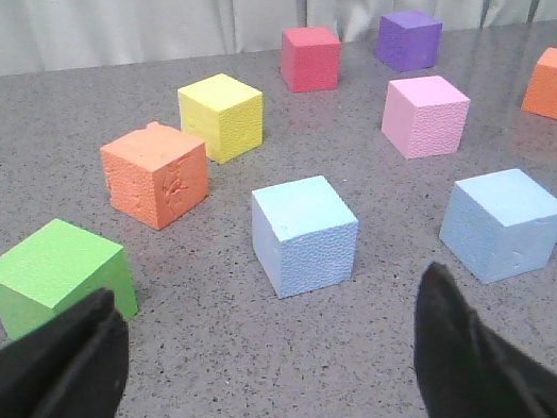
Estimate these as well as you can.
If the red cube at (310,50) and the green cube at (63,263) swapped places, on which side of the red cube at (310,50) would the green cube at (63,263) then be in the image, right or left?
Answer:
Right
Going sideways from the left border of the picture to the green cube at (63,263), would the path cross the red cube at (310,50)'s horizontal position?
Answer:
No
